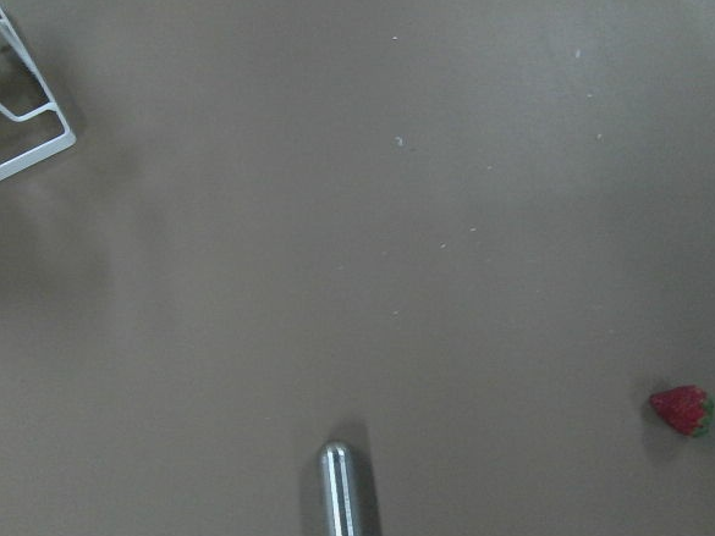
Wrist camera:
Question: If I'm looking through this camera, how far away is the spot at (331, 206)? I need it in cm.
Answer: I'd estimate 40.0 centimeters.

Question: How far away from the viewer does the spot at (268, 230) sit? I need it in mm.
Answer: It's about 391 millimeters away.

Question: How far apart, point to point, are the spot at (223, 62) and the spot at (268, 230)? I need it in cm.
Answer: Around 13.3 centimeters, point to point.

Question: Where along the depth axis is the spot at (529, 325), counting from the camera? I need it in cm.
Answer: Around 39.4 centimeters.

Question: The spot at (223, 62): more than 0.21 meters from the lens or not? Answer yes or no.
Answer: Yes.

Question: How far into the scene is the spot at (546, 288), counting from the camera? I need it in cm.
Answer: 40.2 centimeters.

